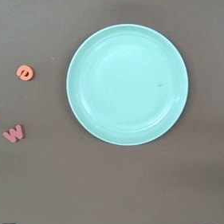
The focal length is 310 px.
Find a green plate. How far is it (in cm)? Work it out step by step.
Pixel: (127, 84)
Opposite edges: (66, 84), (188, 84)
Apparent size = 188 - 66 = 122 px
Physical size ≈ 19.9 cm
Depth = focal length · physical size / apparent size = 310 · 19.9 / 122 = 50.6 cm
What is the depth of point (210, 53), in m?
0.514
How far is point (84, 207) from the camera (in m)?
0.582
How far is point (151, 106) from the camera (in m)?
0.531
